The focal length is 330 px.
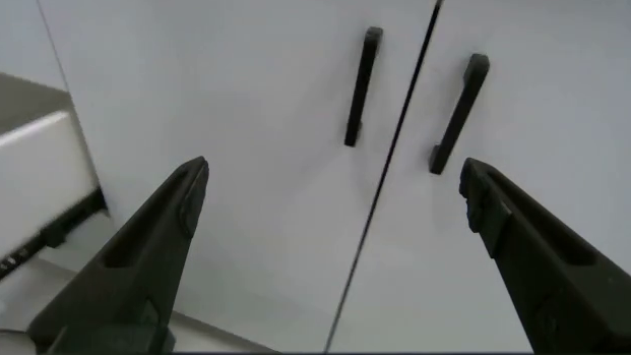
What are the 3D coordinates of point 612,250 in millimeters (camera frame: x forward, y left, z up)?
(304, -275, -68)

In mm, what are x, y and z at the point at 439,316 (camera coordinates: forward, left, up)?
(418, -157, -178)

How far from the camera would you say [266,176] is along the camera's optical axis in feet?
1.211

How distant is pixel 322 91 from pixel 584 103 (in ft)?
0.666

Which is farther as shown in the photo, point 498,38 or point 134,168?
point 134,168

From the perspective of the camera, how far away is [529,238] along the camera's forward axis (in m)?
0.085

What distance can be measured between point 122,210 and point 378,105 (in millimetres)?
420

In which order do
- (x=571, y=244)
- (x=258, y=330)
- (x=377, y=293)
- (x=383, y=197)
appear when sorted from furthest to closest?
(x=258, y=330), (x=377, y=293), (x=383, y=197), (x=571, y=244)

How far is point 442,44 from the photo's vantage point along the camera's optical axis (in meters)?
0.248

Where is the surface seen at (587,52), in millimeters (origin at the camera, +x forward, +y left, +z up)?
(226, -189, 87)

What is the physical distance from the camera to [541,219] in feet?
0.297

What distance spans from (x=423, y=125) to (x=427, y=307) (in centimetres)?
25.0

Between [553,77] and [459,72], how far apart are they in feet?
0.214

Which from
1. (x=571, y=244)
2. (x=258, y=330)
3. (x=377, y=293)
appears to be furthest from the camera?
(x=258, y=330)

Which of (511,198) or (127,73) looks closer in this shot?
(511,198)

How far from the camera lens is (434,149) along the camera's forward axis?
29.2cm

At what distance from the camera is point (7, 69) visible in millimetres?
399

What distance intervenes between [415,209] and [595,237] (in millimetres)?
163

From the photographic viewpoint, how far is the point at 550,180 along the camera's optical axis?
0.284 m

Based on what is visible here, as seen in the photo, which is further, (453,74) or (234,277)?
(234,277)

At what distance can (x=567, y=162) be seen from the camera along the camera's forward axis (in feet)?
0.890

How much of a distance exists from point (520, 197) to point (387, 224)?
10.49 inches

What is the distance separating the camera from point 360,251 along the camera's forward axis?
1.296ft
